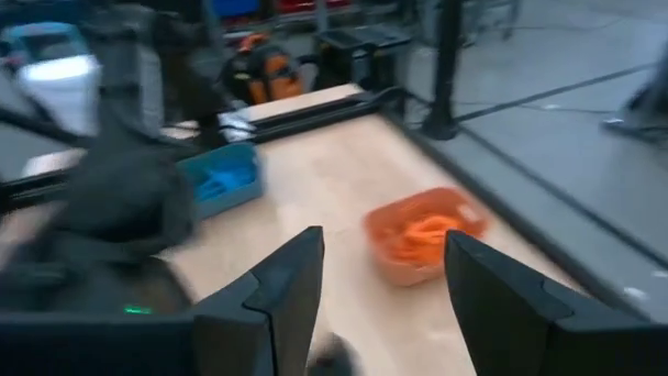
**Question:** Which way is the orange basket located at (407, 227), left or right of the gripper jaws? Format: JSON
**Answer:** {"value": "right"}

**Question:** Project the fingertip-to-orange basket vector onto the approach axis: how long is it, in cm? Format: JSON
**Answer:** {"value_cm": 34.8}

